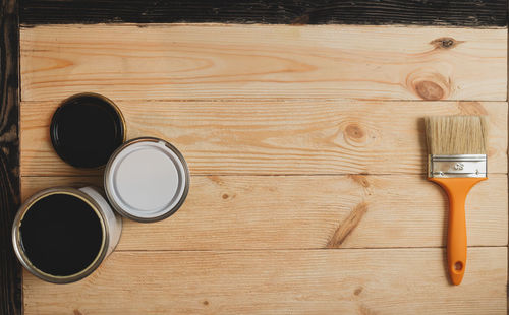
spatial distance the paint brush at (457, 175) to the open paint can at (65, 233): 455 mm
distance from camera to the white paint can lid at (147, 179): 525 mm
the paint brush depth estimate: 564 mm
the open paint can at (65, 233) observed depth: 516 mm
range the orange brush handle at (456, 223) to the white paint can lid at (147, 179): 369 mm
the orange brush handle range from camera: 568 mm
